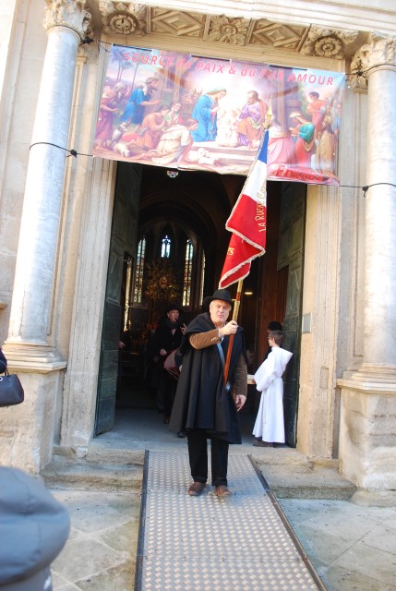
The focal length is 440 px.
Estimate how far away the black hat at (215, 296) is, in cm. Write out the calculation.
Edges: (202, 303), (231, 298)
Real size ≈ 27.6 cm
Apparent size = √((231 - 202)² + (303 - 298)²) = 29 px
Distance from the camera = focal length × real size / apparent size = 440 × 27.6 / 29 = 418.8 cm
